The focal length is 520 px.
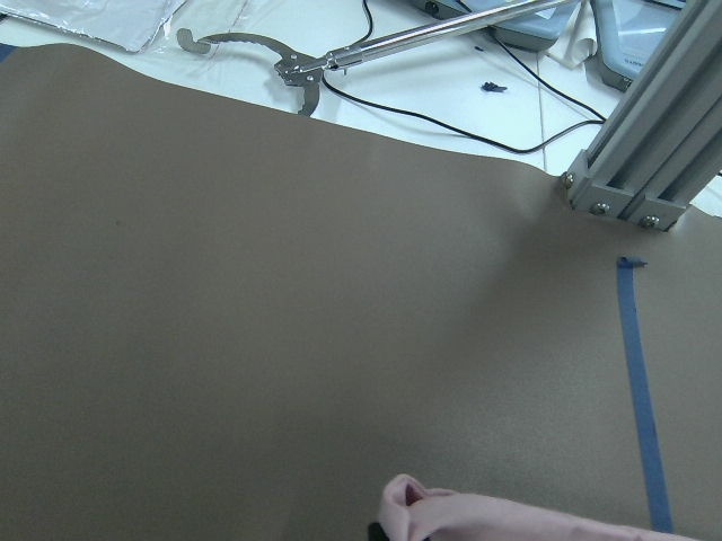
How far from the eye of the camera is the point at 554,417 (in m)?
0.249

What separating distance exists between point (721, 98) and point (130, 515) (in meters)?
0.322

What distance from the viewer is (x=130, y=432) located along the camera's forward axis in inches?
8.37

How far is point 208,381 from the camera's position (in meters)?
0.230

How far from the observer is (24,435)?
0.205 meters

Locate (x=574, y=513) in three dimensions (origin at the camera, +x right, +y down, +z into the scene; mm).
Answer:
(91, 103, 224)

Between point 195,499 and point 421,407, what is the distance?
0.102m

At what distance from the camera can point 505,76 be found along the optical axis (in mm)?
602

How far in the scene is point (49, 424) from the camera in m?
0.209

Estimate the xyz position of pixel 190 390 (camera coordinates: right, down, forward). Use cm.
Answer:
(-7.4, 5.1, 22.6)

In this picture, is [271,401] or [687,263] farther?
[687,263]

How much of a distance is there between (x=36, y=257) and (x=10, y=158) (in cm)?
7.1

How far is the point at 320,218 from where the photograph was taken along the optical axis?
294 millimetres

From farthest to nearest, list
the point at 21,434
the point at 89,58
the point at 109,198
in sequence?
the point at 89,58 → the point at 109,198 → the point at 21,434

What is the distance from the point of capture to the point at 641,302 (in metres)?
0.299

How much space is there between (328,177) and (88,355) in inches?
6.34

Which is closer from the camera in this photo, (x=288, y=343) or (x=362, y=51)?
(x=288, y=343)

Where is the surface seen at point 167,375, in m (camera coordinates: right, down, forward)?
(-0.084, 0.045, 0.228)

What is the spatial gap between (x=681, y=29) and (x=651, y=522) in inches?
8.90

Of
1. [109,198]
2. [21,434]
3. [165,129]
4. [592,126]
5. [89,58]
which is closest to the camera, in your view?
[21,434]

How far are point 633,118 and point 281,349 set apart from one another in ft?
0.712

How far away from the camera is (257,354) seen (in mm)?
241

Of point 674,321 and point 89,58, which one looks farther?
point 89,58
